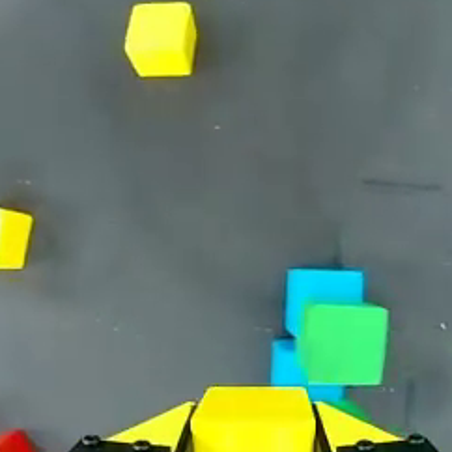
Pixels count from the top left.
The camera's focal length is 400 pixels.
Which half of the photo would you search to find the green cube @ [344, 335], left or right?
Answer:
right
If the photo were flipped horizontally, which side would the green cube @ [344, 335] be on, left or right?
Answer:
left
